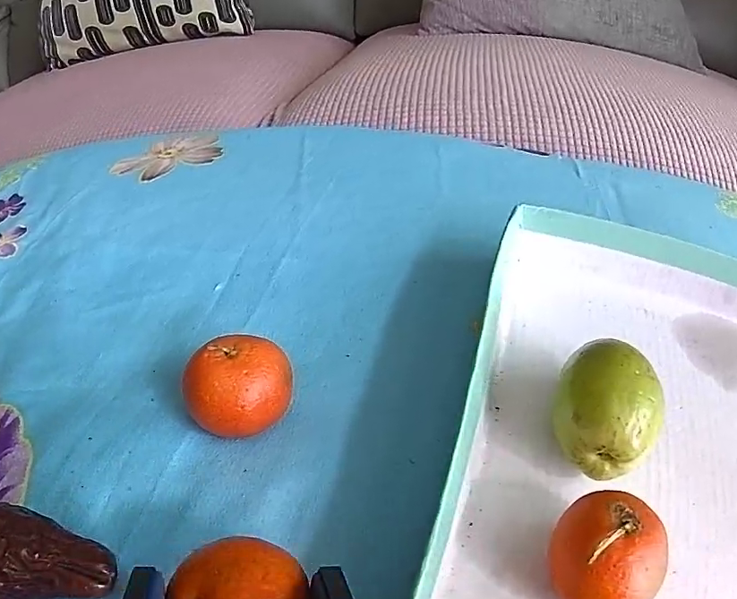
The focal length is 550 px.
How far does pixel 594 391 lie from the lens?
15.7cm

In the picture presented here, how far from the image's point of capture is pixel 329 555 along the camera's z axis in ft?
0.49

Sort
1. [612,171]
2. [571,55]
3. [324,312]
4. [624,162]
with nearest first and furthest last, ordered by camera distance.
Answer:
1. [324,312]
2. [612,171]
3. [624,162]
4. [571,55]

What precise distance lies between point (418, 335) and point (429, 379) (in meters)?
0.03

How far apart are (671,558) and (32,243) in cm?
37.9

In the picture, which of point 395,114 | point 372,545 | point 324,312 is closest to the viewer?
point 372,545

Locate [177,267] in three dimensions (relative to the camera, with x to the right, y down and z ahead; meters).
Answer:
(-0.098, -0.019, 0.276)

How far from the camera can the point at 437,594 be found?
0.14 m

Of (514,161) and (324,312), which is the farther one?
(514,161)

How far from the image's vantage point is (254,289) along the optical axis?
0.846ft

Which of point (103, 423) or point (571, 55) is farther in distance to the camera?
point (571, 55)

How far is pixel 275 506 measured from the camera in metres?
0.16

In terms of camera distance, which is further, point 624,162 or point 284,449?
point 624,162

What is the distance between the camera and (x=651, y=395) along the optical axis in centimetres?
15.5

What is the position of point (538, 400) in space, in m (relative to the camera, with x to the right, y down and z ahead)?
(0.064, 0.034, 0.196)

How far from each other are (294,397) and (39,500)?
0.10 m

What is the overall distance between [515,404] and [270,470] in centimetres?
9.2

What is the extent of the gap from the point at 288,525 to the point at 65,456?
9.5 centimetres

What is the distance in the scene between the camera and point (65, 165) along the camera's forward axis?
16.04 inches

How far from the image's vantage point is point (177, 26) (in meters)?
0.78

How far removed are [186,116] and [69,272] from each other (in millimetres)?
296

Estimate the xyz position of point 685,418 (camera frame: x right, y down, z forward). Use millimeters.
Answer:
(127, 36, 188)

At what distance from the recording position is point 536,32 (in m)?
0.67
